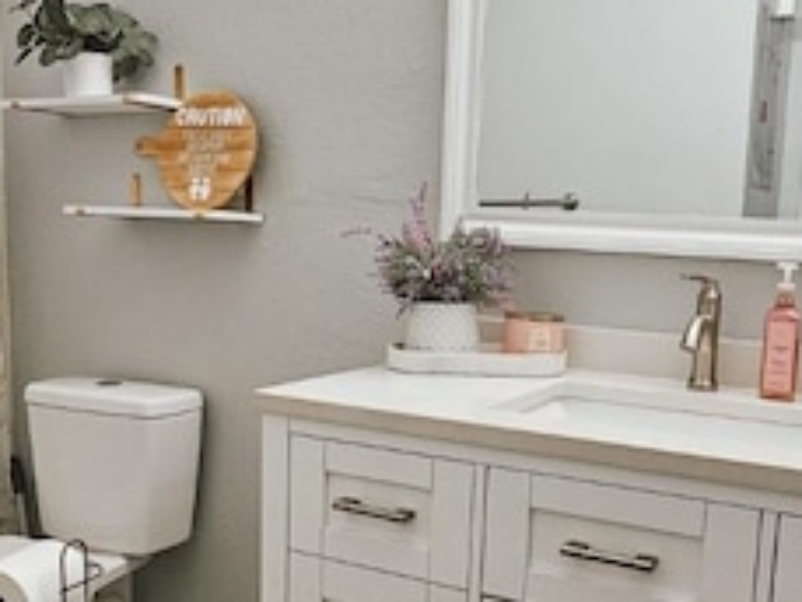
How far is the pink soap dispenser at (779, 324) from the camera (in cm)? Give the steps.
Edge pixels: (788, 262), (777, 401)
Physical span ≈ 21.7 cm
Span in the image = sqrt((788 - 777)^2 + (401 - 262)^2) = 139 px
Focal length ≈ 970 px
Depth = focal length * physical span / span in the image = 970 * 21.7 / 139 = 151.4 cm
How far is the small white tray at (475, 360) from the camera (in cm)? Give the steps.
Edge pixels: (384, 359), (567, 366)
Physical span ≈ 31.1 cm
Span in the image = sqrt((567 - 384)^2 + (366 - 359)^2) = 183 px
Depth = focal length * physical span / span in the image = 970 * 31.1 / 183 = 164.8 cm
